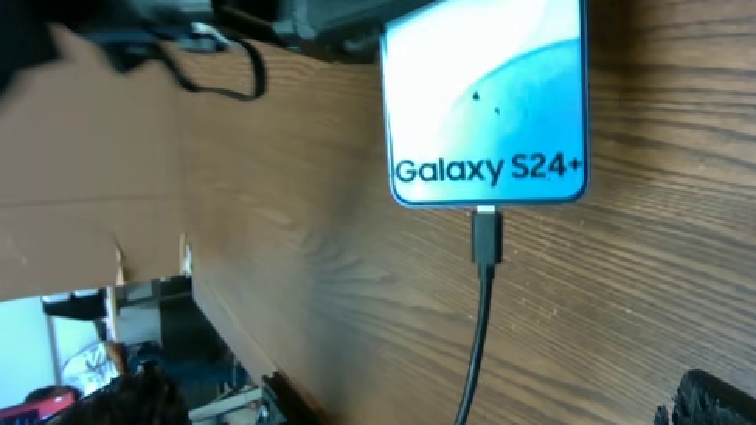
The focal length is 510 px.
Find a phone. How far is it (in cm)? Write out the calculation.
Pixel: (485, 55)
Opposite edges: (384, 73), (586, 66)
Apparent size = √((586 − 384)² + (73 − 66)²) = 202 px
Physical size ≈ 7.2 cm
Depth = focal length × physical size ÷ apparent size = 510 × 7.2 ÷ 202 = 18.2 cm
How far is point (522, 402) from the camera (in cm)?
28.7
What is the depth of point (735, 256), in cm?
19.0
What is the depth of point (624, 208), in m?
0.224
